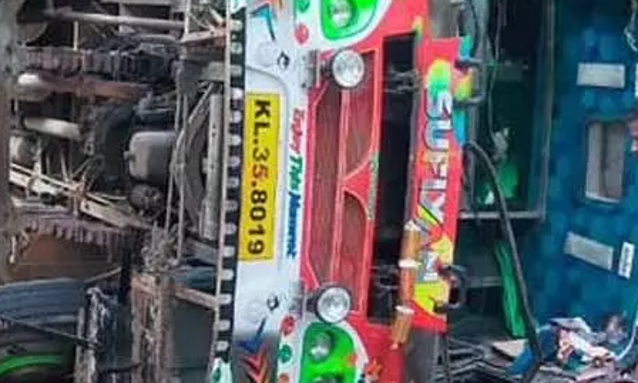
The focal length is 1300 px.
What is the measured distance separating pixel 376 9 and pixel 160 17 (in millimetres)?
2124

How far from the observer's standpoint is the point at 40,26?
643cm

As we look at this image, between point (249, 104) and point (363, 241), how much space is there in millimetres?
671

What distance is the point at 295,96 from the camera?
13.8 feet

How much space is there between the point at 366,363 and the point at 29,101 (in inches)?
131

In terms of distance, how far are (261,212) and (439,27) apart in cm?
95

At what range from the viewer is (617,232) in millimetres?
5956

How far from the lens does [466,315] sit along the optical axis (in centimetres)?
648

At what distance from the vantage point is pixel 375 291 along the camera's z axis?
4532 millimetres

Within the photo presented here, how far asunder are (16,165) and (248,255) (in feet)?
12.2

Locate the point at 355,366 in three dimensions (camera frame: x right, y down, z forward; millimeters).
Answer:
(125, 602, 4471)

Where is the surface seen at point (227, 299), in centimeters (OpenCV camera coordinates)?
(-29, 34, 413)

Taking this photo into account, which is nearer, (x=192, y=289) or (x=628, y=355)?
(x=192, y=289)

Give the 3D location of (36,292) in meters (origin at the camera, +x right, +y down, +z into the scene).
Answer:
(-1.11, 0.40, 5.15)

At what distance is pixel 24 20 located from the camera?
638 cm

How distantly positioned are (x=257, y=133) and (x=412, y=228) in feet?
2.29

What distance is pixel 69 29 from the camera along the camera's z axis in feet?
22.4

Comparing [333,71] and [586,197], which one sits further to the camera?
[586,197]

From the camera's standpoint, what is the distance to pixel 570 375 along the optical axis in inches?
227

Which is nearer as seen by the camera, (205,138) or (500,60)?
(205,138)

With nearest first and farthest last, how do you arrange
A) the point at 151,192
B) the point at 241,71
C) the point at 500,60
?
the point at 241,71
the point at 151,192
the point at 500,60

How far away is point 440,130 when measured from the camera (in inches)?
177

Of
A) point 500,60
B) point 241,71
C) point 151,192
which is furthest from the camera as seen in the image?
point 500,60
